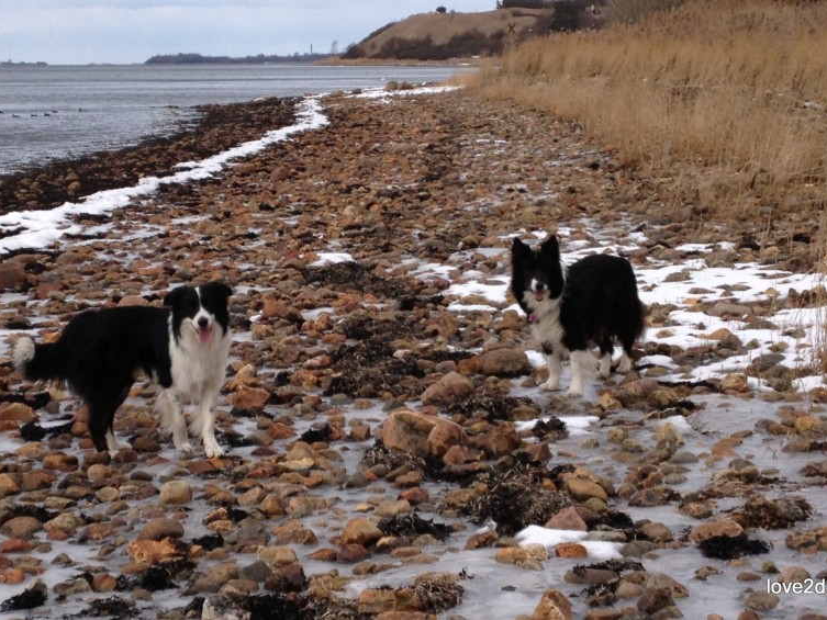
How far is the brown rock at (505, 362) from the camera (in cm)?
712.9
